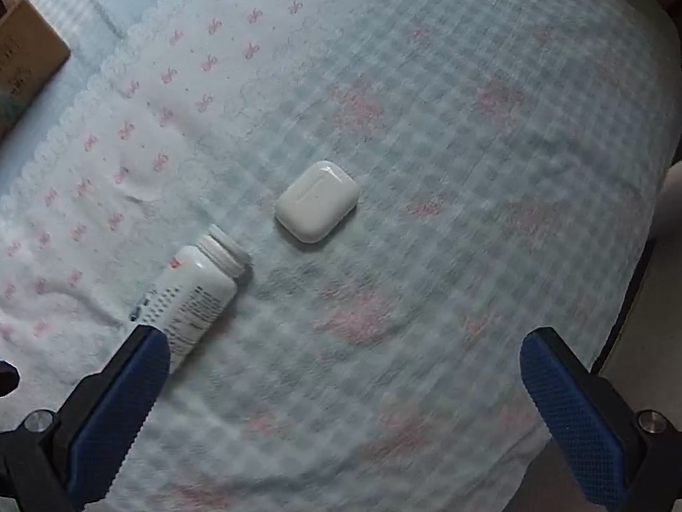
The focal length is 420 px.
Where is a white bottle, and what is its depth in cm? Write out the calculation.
Location: (195, 289)
Opposite edges: (162, 274), (217, 318)
Size in the image = √((217 - 162)² + (318 - 274)²) = 70 px
Physical size ≈ 4.5 cm
Distance = focal length · physical size / size in the image = 420 · 4.5 / 70 = 27.0 cm
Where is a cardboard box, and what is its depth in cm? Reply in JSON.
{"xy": [9, 73], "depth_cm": 27.2}
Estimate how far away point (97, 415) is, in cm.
7.1
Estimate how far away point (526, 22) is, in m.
0.349
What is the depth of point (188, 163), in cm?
30.8
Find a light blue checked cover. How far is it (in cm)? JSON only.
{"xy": [263, 0], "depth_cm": 34.2}
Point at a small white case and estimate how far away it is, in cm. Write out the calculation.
Location: (323, 193)
Opposite edges: (288, 230), (346, 173)
Size in the image = √((346 - 288)² + (230 - 173)²) = 81 px
Physical size ≈ 5.6 cm
Distance = focal length · physical size / size in the image = 420 · 5.6 / 81 = 29.0 cm
